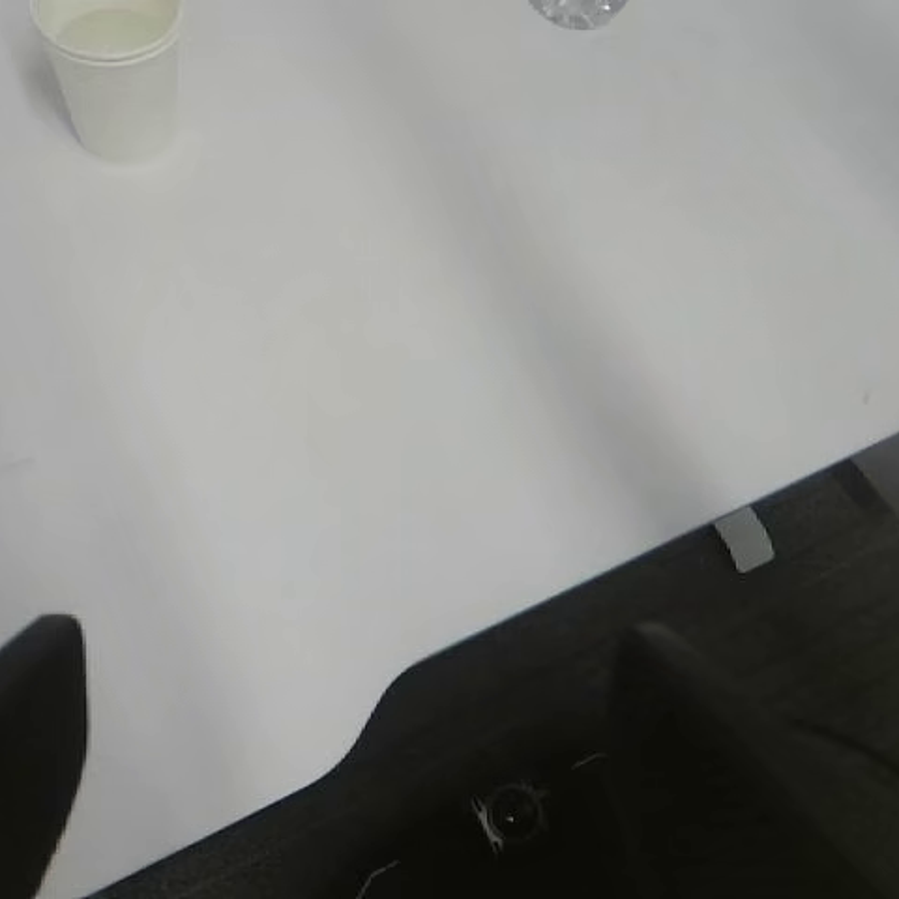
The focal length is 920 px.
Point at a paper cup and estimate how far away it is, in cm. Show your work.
Location: (115, 75)
Edges: (57, 81), (176, 81)
Apparent span = 176 − 57 = 119 px
Real span ≈ 5.4 cm
Distance = focal length × real span ÷ apparent span = 920 × 5.4 ÷ 119 = 41.7 cm
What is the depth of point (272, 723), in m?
0.370
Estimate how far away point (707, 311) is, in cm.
48.0
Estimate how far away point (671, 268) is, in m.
0.489
